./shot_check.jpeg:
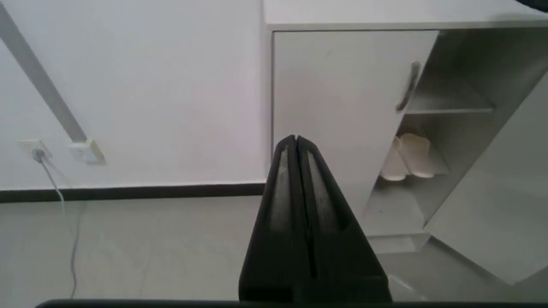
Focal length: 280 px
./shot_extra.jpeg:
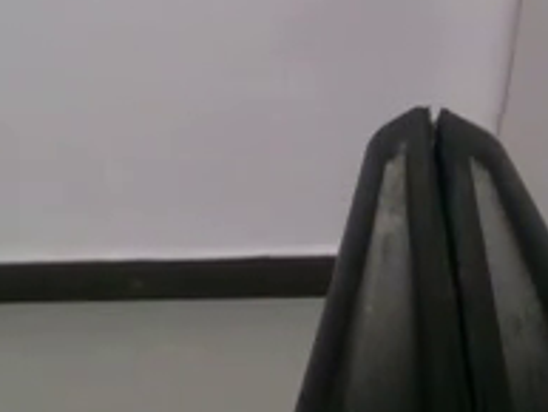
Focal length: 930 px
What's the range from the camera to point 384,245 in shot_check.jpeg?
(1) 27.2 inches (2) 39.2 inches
2
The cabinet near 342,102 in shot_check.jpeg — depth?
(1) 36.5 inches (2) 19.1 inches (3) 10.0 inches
2
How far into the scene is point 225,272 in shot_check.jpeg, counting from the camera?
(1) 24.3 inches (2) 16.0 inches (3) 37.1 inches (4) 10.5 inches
3
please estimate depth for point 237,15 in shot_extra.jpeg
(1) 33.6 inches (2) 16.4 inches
1
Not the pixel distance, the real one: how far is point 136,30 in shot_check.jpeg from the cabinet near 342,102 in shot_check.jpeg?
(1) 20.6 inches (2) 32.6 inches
1
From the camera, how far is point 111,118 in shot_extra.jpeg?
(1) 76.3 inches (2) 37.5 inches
2
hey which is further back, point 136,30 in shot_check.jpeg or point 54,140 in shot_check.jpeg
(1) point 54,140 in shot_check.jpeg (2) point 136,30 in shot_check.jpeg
1
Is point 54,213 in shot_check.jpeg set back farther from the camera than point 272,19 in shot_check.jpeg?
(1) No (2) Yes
2
